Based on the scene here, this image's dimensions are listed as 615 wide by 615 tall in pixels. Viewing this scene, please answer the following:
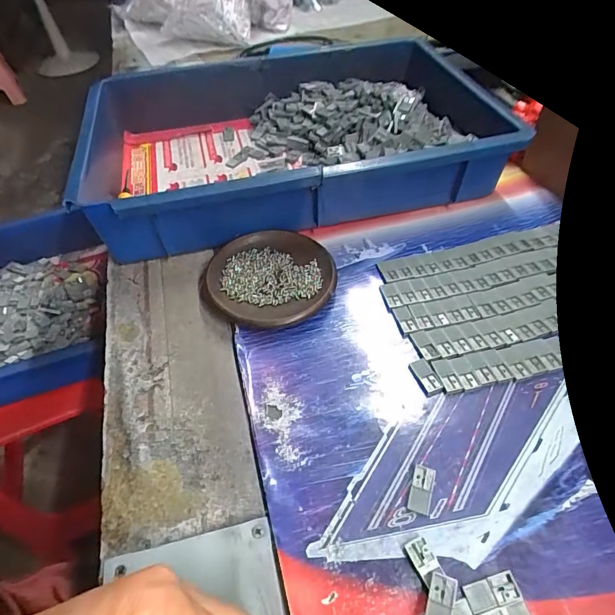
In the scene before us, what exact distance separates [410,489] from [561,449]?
106 mm

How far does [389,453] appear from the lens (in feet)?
0.907

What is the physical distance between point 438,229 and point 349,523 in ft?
0.966

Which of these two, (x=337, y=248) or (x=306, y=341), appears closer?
(x=306, y=341)

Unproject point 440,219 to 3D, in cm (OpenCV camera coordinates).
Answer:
(14.1, -9.3, 43.6)

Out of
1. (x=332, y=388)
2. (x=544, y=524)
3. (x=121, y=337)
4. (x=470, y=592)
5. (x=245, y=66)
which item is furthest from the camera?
(x=245, y=66)

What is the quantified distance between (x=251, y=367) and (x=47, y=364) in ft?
0.906

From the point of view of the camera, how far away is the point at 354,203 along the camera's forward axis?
1.324 feet

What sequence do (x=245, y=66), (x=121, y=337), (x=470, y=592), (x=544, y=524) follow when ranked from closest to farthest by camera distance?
1. (x=470, y=592)
2. (x=544, y=524)
3. (x=121, y=337)
4. (x=245, y=66)

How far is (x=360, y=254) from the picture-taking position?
1.316 feet

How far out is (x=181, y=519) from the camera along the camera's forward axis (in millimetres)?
255

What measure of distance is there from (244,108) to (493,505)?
515 mm

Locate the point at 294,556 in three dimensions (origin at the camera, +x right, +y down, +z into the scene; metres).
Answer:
(-0.007, 0.143, 0.238)

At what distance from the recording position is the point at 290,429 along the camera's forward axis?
287 millimetres

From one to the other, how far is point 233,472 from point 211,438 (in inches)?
1.13

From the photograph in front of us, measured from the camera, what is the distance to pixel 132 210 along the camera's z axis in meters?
0.341

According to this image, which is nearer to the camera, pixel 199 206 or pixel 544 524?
pixel 544 524

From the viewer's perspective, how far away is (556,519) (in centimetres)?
24.8

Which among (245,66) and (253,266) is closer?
(253,266)

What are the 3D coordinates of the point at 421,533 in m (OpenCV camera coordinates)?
(0.067, 0.134, 0.245)

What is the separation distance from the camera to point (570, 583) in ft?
0.747

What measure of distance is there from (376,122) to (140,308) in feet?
1.116

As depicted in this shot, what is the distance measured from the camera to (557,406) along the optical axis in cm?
29.3
